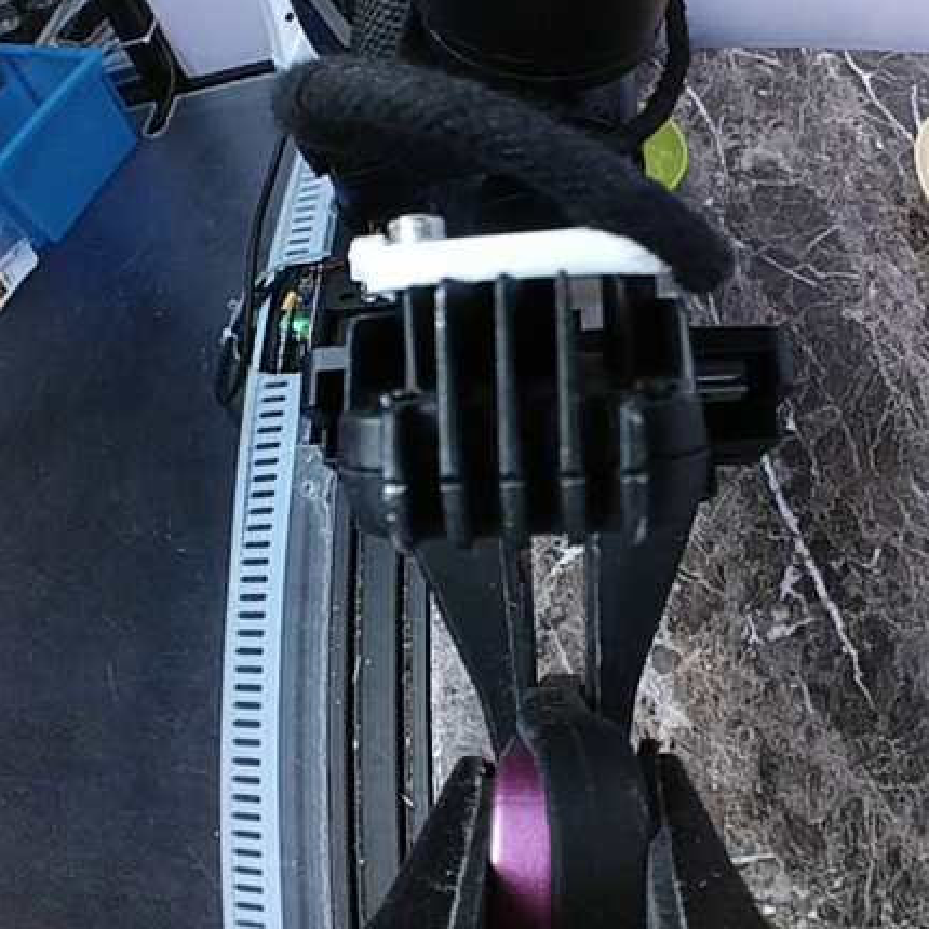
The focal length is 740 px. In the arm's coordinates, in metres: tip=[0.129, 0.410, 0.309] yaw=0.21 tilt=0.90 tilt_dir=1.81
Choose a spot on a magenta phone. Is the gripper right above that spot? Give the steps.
Magenta phone: pixel (521, 843)
Going straight down, the gripper lands at: (568, 788)
Error right in the picture ≈ -0.004 m
Error up in the picture ≈ -0.005 m
Picture right, in the arm's axes = (cos(yaw), sin(yaw)) = (cos(0.21), sin(0.21)) = (0.978, 0.208)
Picture up, in the arm's axes = (-sin(yaw), cos(yaw)) = (-0.208, 0.978)
Move = error right · picture right + error up · picture up = -0.004 · (0.978, 0.208) + (-0.005) · (-0.208, 0.978) = (-0.003, -0.006) m
Goal = tip + move = (0.129, 0.410) + (-0.003, -0.006) = (0.126, 0.404) m
Length of the move = √((-0.003)² + (-0.006)²) = 0.007 m
Lined up (within 0.02 m)? 0.007 < 0.02, so yes
